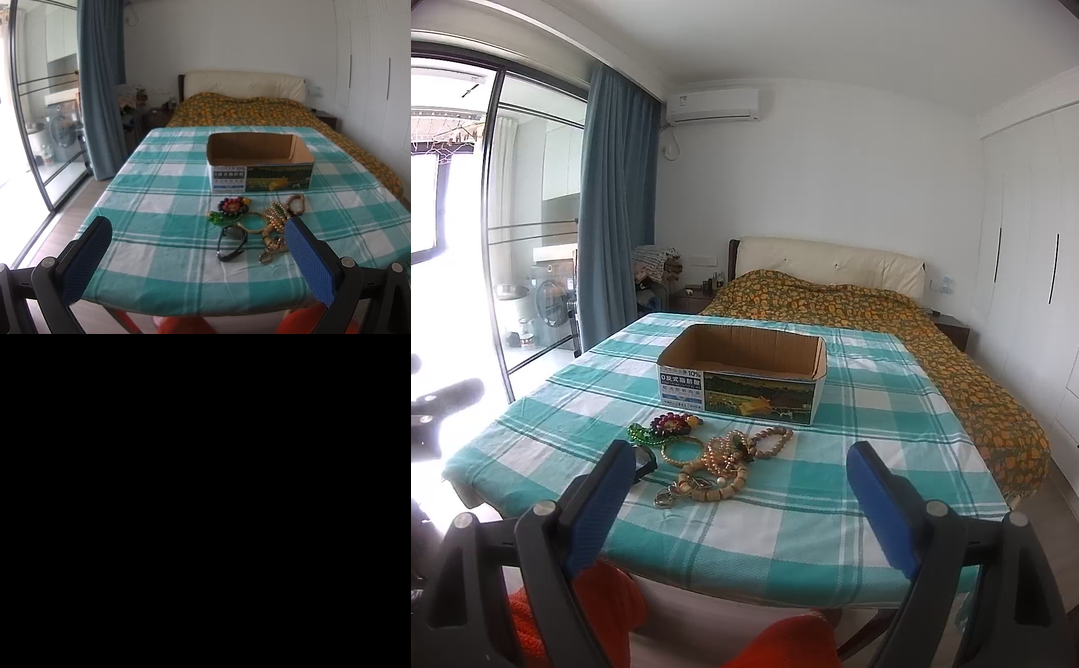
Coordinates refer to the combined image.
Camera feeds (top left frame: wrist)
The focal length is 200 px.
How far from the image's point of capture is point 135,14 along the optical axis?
2163 mm

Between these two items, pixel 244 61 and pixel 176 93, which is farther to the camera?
pixel 176 93

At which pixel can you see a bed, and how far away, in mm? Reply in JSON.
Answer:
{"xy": [252, 109], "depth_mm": 2337}

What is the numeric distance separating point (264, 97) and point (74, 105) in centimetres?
242.3

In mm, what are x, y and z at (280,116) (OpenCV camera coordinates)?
(895, -592, 2282)

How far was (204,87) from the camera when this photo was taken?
252.0 cm

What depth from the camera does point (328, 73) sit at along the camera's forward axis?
2.48 metres

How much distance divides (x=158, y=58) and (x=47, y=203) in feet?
7.45

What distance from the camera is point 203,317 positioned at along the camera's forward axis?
0.26m

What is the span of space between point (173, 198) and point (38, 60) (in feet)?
9.91

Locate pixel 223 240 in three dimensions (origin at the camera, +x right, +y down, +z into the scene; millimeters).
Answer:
(37, 146, 384)

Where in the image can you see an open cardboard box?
(261, 164)

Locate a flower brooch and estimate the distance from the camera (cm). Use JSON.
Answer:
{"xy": [233, 205], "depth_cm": 46.5}

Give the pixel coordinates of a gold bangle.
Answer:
[254,224]

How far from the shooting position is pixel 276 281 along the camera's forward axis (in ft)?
0.95

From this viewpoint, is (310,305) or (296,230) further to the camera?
(310,305)

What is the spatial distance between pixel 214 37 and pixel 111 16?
55.04 inches

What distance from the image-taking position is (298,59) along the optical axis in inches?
95.24

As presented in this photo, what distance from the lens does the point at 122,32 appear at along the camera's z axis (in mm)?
2246

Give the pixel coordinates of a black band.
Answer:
(231, 243)

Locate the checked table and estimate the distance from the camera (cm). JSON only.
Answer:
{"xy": [166, 205], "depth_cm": 48.4}

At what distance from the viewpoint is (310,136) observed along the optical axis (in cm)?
90.5

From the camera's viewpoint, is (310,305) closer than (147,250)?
Yes
